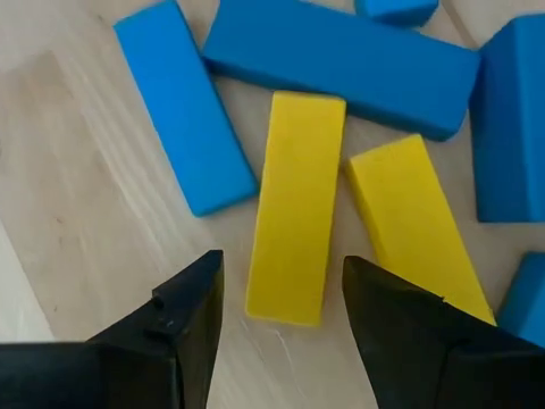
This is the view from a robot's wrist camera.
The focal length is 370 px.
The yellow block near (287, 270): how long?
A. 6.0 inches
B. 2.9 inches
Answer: B.
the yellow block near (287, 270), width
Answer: 0.9 inches
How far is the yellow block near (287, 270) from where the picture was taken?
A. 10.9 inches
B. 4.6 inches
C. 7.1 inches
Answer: B.
